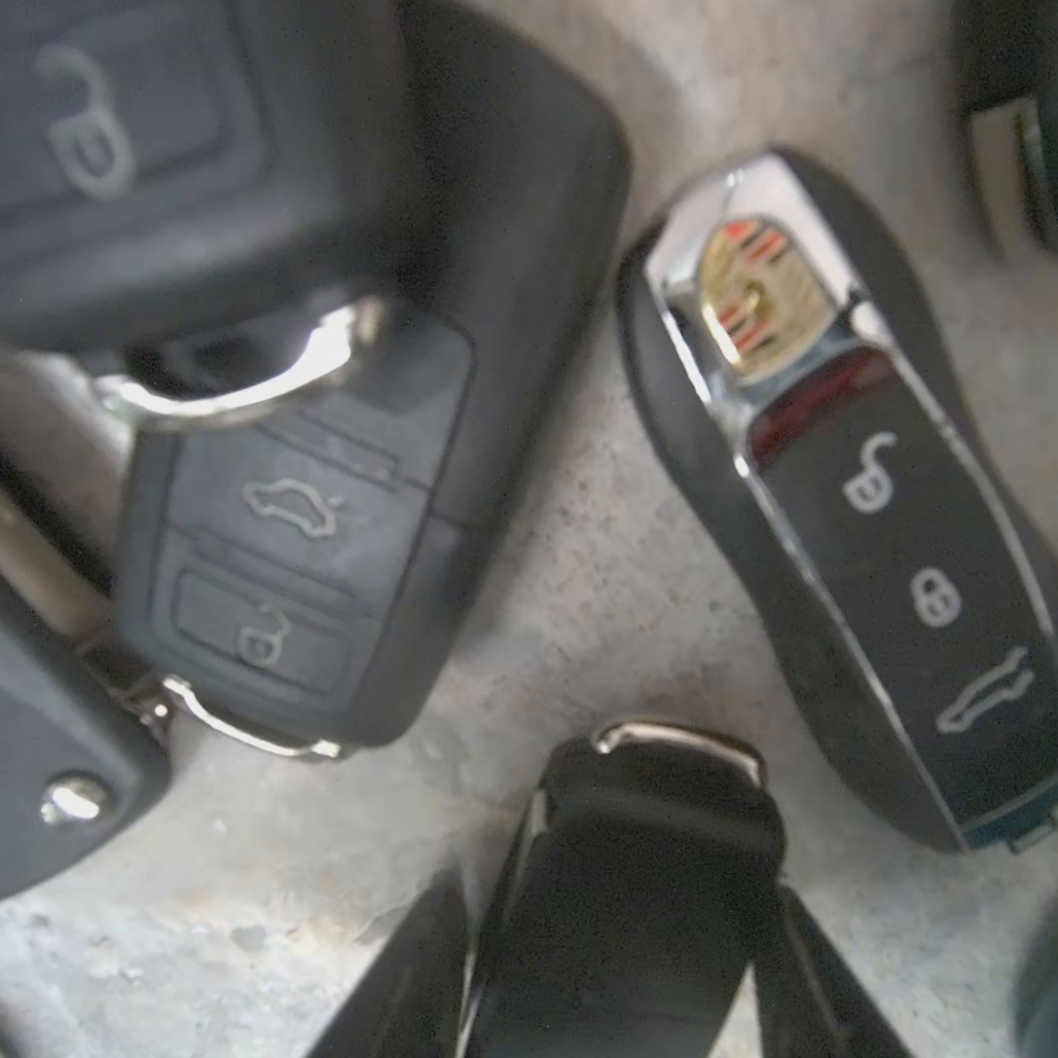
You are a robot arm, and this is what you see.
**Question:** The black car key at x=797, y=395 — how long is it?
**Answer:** 8 centimeters or so.

